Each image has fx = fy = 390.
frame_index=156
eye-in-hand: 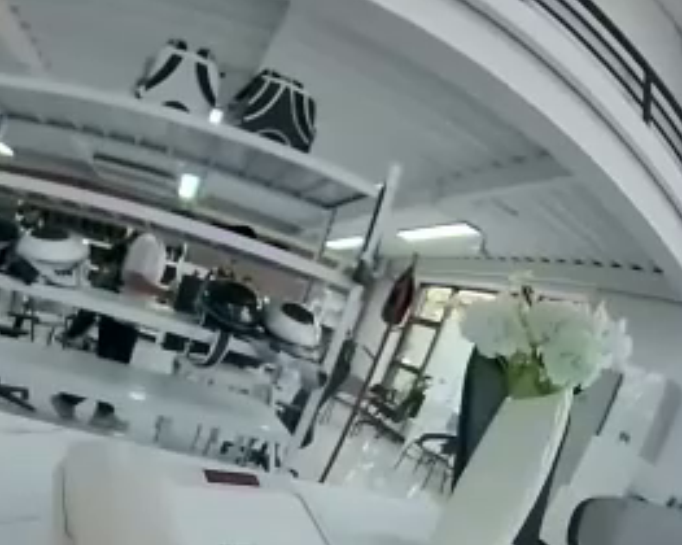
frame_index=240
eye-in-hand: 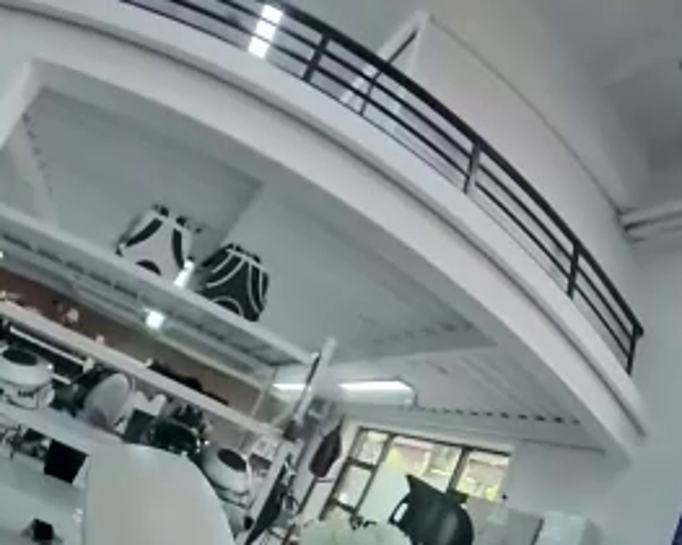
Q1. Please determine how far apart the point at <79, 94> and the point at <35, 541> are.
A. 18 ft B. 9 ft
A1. B

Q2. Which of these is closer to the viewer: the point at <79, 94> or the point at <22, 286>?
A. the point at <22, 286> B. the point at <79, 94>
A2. B

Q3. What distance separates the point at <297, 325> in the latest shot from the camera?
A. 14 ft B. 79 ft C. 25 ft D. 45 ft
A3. A

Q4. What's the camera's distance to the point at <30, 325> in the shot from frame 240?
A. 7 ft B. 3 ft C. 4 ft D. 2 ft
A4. C

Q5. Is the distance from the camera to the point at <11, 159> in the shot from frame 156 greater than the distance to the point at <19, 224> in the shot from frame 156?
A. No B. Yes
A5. B

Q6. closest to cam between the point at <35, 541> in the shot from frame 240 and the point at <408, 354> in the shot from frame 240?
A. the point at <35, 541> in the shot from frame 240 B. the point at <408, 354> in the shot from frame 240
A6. A

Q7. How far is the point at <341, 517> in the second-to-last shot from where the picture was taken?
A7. 1 ft

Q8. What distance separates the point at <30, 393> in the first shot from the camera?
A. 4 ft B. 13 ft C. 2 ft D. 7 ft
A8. D

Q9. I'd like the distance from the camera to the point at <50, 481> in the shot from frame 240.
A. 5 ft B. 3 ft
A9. A

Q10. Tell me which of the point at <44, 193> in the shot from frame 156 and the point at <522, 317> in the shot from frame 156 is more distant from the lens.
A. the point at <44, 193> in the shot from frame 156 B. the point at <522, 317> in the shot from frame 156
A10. A

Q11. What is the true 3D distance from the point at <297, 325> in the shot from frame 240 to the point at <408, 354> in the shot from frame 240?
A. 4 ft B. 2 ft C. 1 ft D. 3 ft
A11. A

